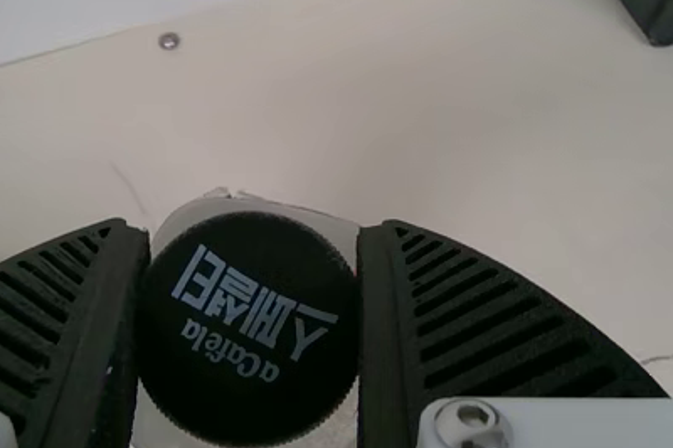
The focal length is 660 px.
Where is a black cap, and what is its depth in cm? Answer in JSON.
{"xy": [249, 304], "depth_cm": 10.7}
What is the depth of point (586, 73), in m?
0.446
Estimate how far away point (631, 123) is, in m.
0.429
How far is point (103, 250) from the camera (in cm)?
11.2
